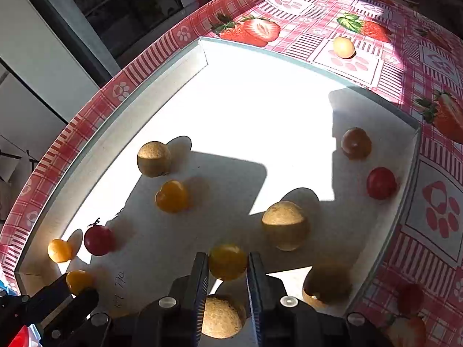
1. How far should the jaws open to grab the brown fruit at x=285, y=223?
A grasp on the brown fruit at x=285, y=223 requires a jaw opening of about 2.3 cm.
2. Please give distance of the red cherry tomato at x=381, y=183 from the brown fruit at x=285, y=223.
Going straight from the red cherry tomato at x=381, y=183 to the brown fruit at x=285, y=223 covers 7.0 cm.
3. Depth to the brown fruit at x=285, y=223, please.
From where the picture was taken, the brown fruit at x=285, y=223 is about 11.4 cm away.
